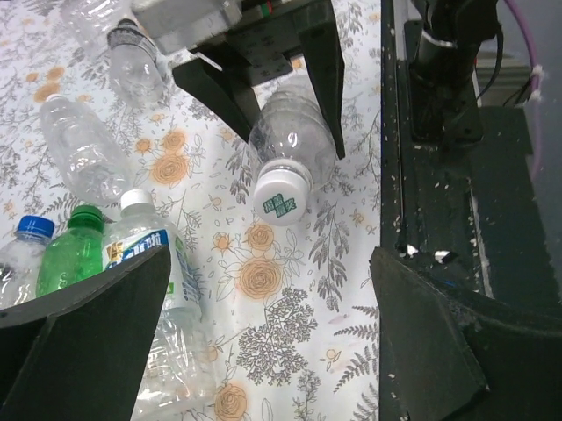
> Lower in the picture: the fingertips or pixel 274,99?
the fingertips
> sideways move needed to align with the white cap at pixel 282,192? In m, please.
right by 0.005 m
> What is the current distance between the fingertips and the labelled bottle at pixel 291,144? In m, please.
0.083 m
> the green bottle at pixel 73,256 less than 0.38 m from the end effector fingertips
yes
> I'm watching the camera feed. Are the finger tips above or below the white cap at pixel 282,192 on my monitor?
below
